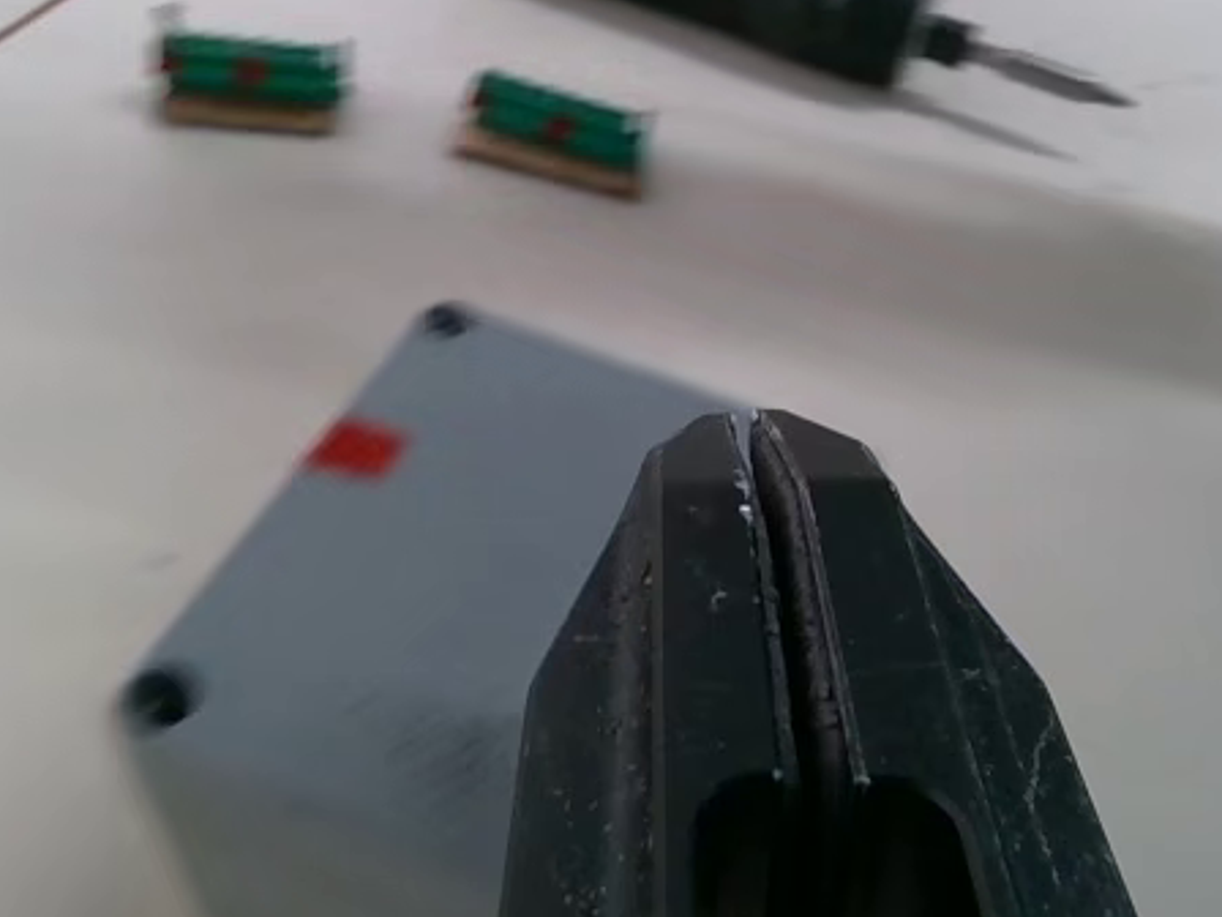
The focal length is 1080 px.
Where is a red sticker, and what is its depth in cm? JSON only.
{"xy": [358, 446], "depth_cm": 14.5}
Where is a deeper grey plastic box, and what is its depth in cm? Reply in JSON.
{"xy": [323, 719], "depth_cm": 11.7}
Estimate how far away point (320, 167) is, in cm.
27.1
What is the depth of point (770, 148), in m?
0.32
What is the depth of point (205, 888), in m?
0.14
